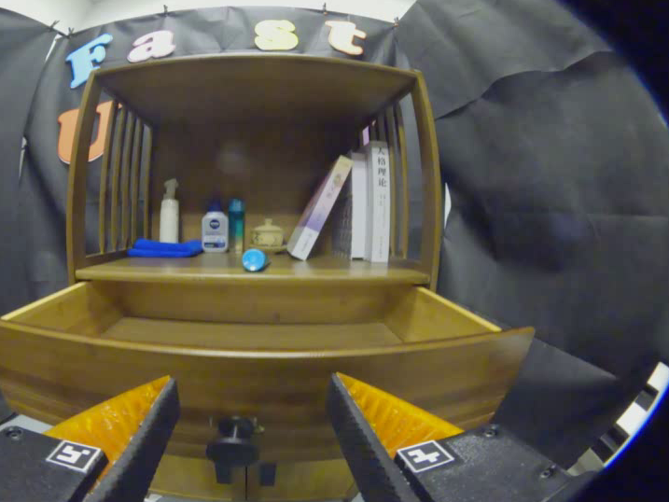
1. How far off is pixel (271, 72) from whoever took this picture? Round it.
0.41 m or so.
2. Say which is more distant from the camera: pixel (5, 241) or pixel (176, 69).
Pixel (5, 241), I'd say.
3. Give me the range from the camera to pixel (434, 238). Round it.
Roughly 0.44 m from the viewpoint.
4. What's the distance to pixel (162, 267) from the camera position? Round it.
Close to 0.41 m.
